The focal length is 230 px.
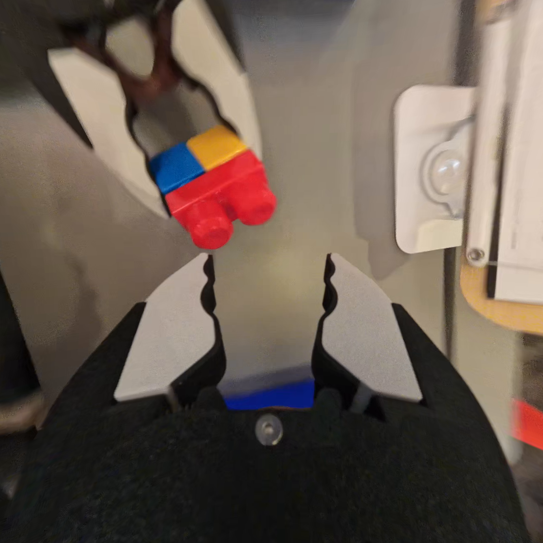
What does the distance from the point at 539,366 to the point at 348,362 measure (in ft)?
7.879

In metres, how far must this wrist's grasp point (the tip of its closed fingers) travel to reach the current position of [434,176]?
0.328

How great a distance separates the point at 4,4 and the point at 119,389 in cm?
17.3

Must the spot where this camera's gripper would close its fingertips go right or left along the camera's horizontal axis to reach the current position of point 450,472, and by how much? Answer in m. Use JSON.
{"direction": "right", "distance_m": 0.037}

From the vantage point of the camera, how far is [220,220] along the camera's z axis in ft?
0.443

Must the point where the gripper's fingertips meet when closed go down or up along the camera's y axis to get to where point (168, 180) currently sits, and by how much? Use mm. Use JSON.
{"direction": "up", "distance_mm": 50}

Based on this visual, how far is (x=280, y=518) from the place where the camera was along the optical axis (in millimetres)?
38

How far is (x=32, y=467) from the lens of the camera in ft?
0.153

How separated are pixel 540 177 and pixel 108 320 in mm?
444

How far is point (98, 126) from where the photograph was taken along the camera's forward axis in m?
0.129

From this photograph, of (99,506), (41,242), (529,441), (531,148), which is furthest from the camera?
(529,441)

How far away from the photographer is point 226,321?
0.304 metres

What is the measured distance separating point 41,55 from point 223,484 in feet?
0.623

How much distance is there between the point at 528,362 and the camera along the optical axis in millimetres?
1515

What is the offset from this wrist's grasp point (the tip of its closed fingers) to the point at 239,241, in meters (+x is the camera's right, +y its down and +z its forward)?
(-0.040, -0.029, 0.149)

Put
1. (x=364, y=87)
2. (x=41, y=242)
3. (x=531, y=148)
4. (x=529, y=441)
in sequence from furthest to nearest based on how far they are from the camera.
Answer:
1. (x=529, y=441)
2. (x=364, y=87)
3. (x=41, y=242)
4. (x=531, y=148)

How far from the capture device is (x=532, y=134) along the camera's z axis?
18.6 cm

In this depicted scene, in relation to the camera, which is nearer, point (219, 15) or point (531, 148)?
point (219, 15)

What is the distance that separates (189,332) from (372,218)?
324 mm

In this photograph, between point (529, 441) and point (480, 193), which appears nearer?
point (480, 193)

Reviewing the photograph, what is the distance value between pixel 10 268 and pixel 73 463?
0.306 meters

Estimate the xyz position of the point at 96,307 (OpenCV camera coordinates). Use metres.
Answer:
(-0.203, 0.042, 0.265)

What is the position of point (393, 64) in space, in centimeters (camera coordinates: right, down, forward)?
(16.1, -27.2, 29.9)

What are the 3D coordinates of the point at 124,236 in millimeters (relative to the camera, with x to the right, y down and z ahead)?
(-168, -40, 261)

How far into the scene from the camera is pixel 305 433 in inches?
1.91

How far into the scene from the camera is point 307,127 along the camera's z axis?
288mm

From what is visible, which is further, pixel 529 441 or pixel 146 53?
pixel 529 441
